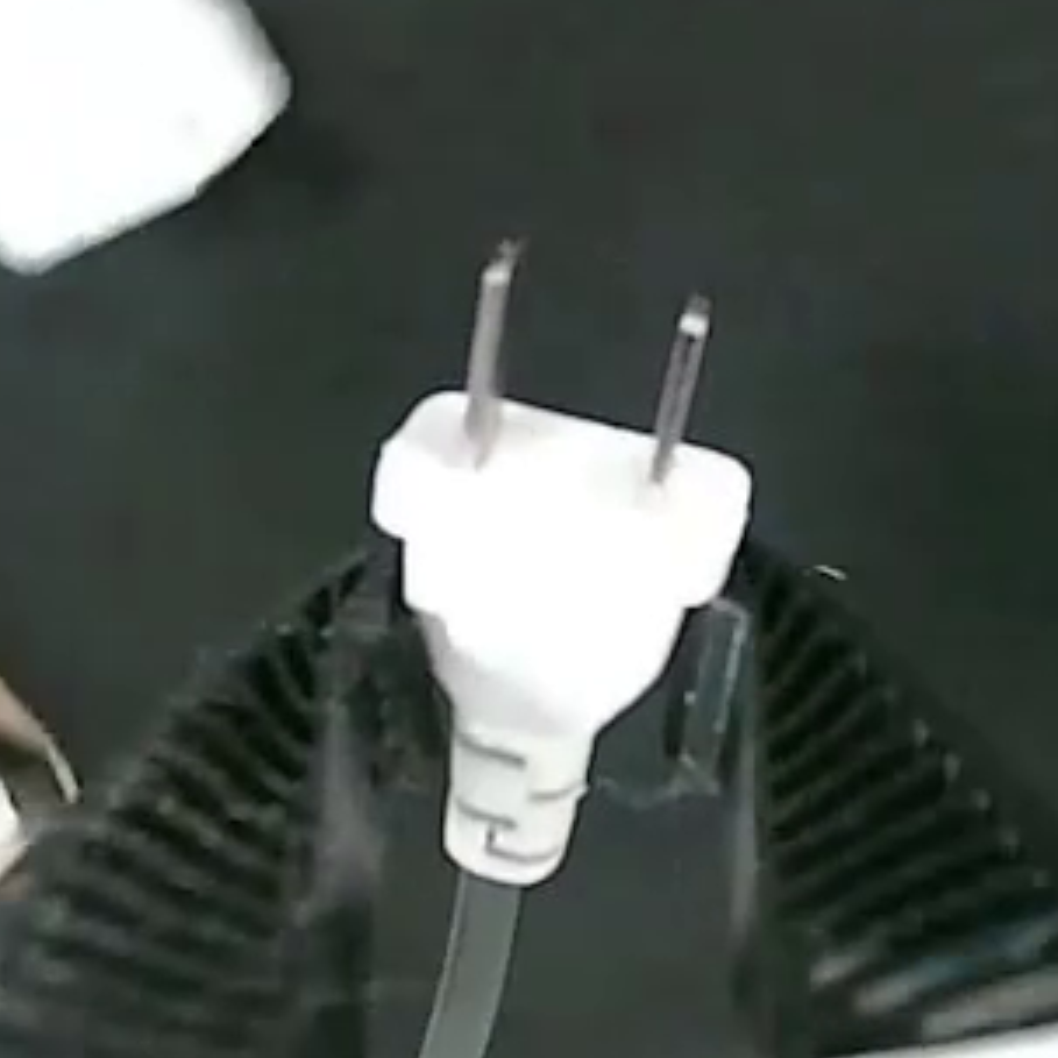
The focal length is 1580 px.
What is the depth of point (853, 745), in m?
0.10
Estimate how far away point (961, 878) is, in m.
0.09
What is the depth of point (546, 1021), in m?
0.26
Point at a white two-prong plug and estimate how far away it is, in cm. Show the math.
Position in the image: (560, 535)
Opposite edges: (379, 466), (675, 638)
Apparent size = √((675 - 379)² + (638 - 466)²) = 342 px
Real size ≈ 2.6 cm
Depth = focal length × real size / apparent size = 1580 × 2.6 / 342 = 12.0 cm
